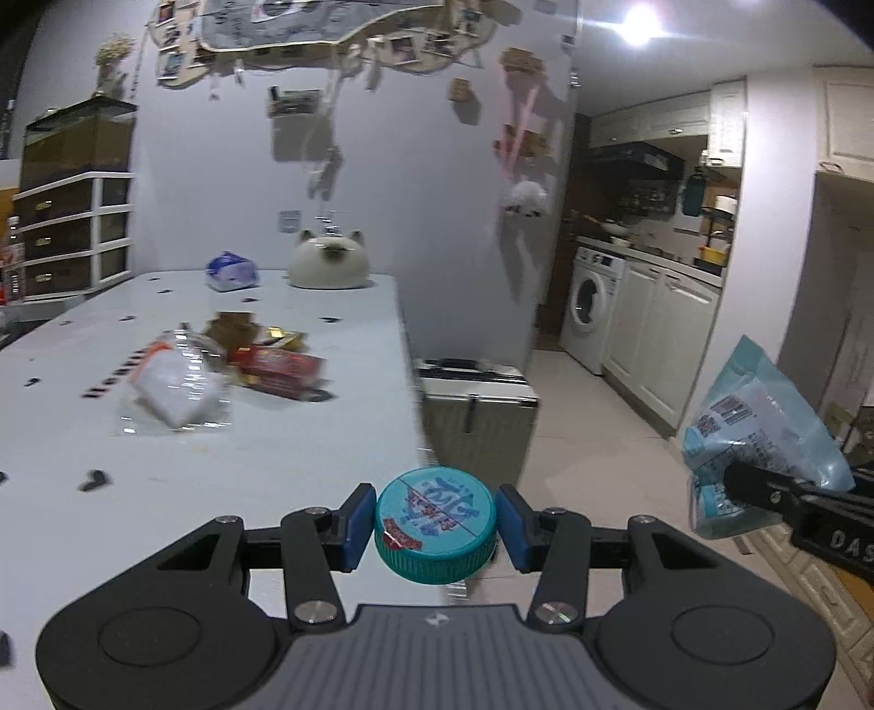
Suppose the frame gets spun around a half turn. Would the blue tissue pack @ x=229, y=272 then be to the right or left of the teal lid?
right
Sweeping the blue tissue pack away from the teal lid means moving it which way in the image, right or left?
left
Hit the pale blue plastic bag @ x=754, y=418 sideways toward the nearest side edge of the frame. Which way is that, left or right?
right
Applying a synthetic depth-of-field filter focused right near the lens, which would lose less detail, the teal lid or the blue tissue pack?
the teal lid
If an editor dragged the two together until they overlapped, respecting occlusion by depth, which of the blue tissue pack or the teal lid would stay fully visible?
the teal lid
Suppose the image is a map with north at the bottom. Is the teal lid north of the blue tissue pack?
yes
